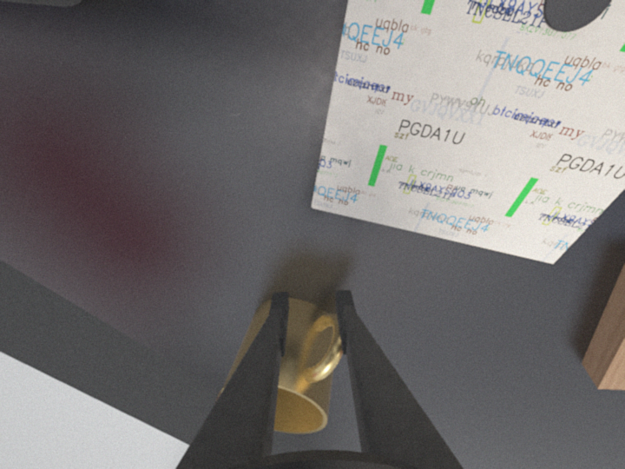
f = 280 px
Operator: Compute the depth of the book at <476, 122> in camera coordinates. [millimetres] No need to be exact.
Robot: 122
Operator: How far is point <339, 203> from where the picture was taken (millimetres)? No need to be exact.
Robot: 157
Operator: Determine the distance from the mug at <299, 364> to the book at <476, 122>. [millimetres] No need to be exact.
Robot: 186
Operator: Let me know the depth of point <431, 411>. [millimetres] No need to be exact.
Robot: 323
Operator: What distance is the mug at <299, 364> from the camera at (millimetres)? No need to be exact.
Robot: 204
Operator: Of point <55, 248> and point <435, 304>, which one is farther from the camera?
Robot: point <55, 248>
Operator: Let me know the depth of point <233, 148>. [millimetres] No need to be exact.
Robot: 175
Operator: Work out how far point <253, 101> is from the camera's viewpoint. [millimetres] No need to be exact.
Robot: 156
